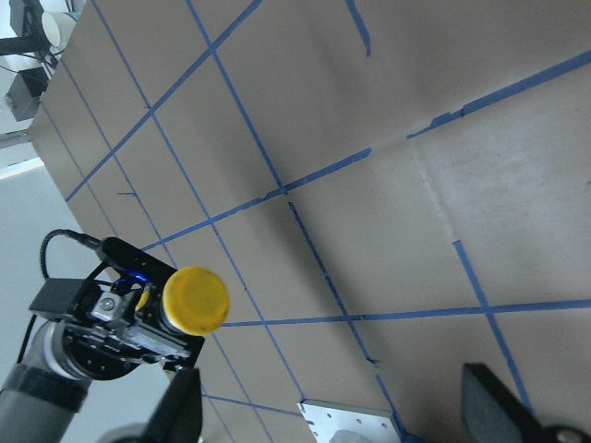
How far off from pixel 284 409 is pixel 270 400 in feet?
0.155

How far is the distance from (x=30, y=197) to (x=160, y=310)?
4.526 ft

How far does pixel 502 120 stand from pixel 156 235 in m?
0.833

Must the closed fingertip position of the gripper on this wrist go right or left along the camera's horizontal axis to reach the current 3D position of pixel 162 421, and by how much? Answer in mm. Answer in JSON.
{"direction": "left", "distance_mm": 47}

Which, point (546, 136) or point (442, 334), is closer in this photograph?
point (546, 136)

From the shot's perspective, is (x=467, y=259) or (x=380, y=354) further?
(x=380, y=354)

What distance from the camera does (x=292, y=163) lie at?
644 millimetres

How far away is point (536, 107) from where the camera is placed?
0.407m

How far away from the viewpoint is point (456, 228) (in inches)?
20.23

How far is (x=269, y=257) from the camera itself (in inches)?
30.78

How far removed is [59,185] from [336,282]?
105.1cm

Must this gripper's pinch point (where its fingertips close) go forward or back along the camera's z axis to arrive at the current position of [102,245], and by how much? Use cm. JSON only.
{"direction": "forward", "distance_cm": 26.4}

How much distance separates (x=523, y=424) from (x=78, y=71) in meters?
1.074

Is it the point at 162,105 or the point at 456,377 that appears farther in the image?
the point at 162,105

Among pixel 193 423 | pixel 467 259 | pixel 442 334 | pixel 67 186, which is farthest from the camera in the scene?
pixel 67 186

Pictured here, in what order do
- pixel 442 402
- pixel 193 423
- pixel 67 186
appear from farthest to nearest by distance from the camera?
pixel 67 186 → pixel 442 402 → pixel 193 423

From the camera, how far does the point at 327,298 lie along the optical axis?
722mm

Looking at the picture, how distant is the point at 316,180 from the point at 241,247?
0.865 ft

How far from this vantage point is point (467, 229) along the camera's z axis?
1.658ft

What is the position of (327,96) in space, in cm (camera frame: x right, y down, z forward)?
(3.9, -16.1, 55.4)

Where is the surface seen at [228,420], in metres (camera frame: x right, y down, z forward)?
(-0.198, 0.572, 1.233)

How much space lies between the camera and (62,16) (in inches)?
42.90

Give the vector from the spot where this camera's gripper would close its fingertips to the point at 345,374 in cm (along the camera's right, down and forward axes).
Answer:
(7.6, 21.9, 61.8)

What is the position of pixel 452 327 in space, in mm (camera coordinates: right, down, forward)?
(208, 142, 579)

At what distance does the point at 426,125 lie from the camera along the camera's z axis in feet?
1.591

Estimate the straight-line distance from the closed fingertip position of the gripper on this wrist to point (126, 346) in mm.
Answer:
255

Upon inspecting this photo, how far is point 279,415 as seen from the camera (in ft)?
3.327
